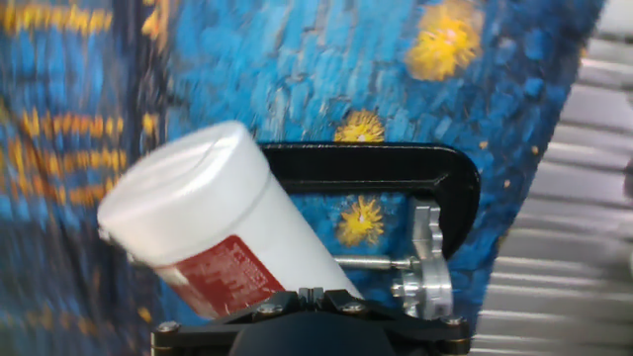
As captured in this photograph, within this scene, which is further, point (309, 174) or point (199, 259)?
point (309, 174)

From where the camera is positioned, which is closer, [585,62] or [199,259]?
[199,259]

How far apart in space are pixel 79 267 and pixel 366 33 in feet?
1.165

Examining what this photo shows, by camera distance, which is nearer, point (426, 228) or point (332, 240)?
point (426, 228)

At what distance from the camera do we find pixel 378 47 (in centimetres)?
35.6

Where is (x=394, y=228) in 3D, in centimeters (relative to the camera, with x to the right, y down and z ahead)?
(7.4, 5.4, 44.1)

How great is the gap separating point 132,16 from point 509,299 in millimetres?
465

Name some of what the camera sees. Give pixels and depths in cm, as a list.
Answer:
- bottle (203, 227): 29.2 cm
- clamp (396, 163): 39.4 cm

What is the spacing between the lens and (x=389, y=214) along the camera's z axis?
0.433m

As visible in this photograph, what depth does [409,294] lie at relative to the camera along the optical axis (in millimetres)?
399

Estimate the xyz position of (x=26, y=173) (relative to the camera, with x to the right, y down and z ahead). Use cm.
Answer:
(-26.0, 0.0, 39.8)

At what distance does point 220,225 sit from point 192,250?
2.8 centimetres

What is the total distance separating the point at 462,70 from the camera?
36.8 centimetres

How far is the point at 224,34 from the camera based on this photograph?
348mm

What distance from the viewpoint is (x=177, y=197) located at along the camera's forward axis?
28.2 cm

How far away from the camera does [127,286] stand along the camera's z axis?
1.528 feet

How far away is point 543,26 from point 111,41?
1.107 ft

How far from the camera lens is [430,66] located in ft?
1.199
